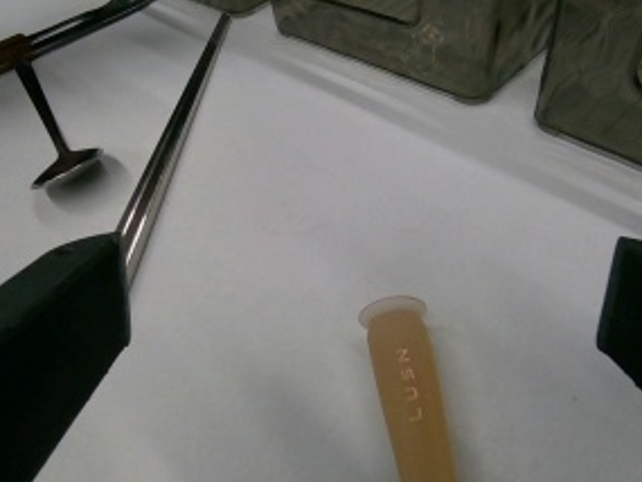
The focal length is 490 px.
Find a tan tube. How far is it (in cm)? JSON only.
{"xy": [390, 318], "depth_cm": 14.9}
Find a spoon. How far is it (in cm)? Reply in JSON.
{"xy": [73, 161], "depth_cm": 23.7}
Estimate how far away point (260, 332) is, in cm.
16.6
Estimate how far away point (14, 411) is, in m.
0.063
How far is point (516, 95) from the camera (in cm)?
22.7
